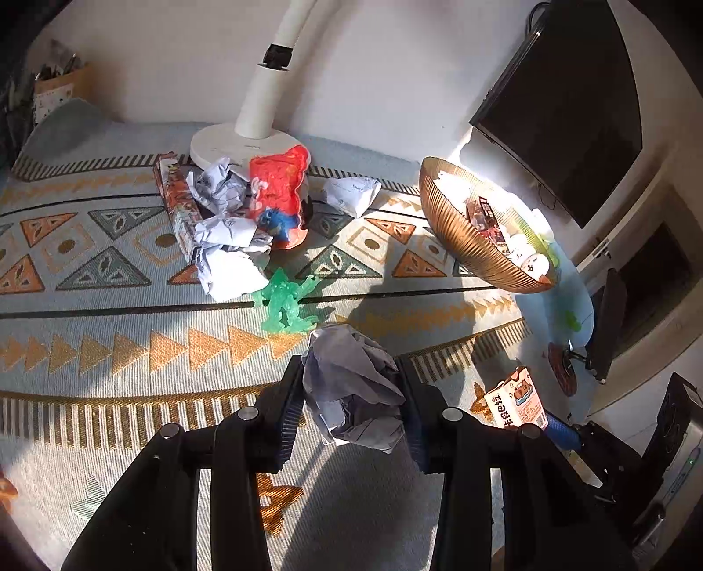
Question: Tell me the width of the crumpled paper ball at 354,387 in the real world. Answer in inches.
Answer: ~1.5 inches.

Question: the red snack bag at 279,198 vs the crumpled paper ball at 354,387, which is further away
Answer: The red snack bag.

Question: How long would a straight line from the crumpled paper ball at 354,387 to the red snack bag at 279,198 be, in inches?
Answer: ~5.9 inches.

